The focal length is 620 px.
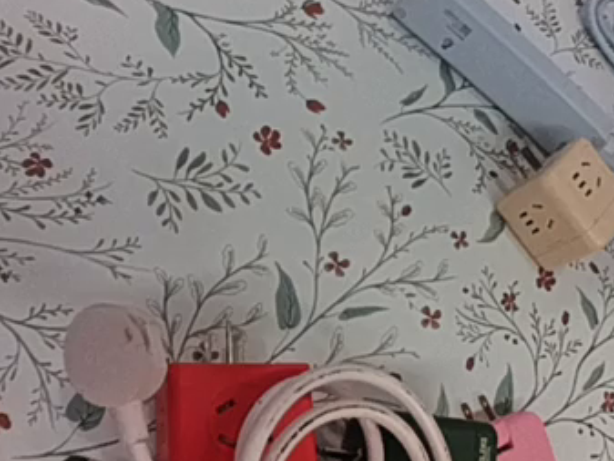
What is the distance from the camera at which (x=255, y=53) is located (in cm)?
36.3

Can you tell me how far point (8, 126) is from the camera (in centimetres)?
29.8

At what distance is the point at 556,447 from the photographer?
34.5 centimetres

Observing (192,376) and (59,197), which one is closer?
(192,376)

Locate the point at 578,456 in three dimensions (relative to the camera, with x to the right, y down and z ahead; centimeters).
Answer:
(16.7, 14.5, 34.8)

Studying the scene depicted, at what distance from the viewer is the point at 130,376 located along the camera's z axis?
0.205 metres

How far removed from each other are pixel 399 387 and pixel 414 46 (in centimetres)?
25.1

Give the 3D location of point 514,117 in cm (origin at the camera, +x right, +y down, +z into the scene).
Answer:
(14.2, -7.7, 40.5)

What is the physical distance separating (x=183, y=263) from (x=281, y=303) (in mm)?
54

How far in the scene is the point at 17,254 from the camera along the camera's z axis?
0.282 metres

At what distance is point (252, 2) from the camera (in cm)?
37.4

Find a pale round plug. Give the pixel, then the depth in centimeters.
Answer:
[117, 350], 20.5 centimeters

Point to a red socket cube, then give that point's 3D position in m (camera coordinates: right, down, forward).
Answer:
(223,434), at (-0.033, 0.079, 0.231)

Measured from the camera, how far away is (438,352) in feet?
1.116

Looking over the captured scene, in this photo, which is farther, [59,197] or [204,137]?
[204,137]

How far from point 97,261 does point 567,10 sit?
43.6cm

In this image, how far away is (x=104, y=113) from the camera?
0.319m

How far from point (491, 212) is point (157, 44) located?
0.229 meters

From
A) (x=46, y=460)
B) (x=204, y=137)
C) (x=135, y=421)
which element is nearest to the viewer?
(x=135, y=421)
